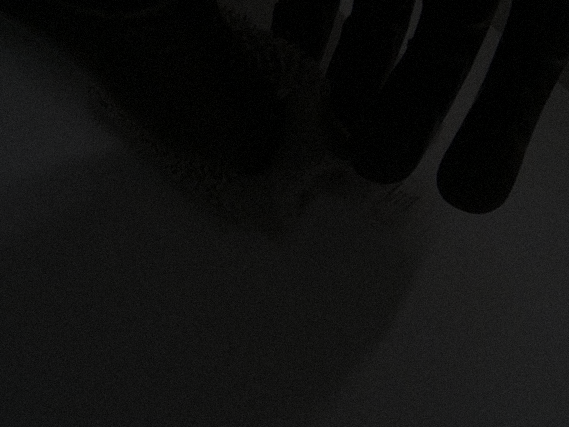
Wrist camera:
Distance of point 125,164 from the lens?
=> about 0.13 meters
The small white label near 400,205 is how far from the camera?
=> about 0.19 meters
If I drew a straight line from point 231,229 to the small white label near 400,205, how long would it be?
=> about 0.08 meters
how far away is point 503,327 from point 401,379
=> about 0.06 meters
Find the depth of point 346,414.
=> about 0.12 meters
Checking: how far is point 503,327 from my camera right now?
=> about 0.17 meters
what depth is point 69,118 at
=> about 0.14 meters
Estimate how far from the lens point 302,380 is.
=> about 0.12 meters
